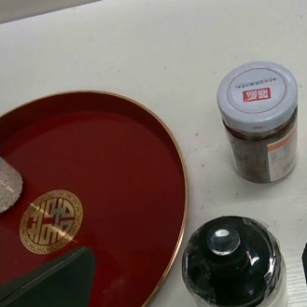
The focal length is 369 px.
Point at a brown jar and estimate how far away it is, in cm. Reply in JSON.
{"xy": [259, 133], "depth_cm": 27.7}
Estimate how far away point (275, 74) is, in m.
0.28
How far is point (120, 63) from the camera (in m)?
0.46
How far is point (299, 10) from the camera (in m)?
0.44
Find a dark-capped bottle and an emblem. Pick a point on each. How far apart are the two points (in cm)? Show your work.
Dark-capped bottle: at (234, 275), depth ≈ 19.3 cm
Emblem: at (50, 221), depth ≈ 37.3 cm
Difference in the image plane ≈ 17.6 cm
Depth difference = 37.3 − 19.3 = 18.0 cm
Straight-line distance = √(difference in the image plane² + depth difference²) = √(17.6² + 18.0²) = 25.2 cm
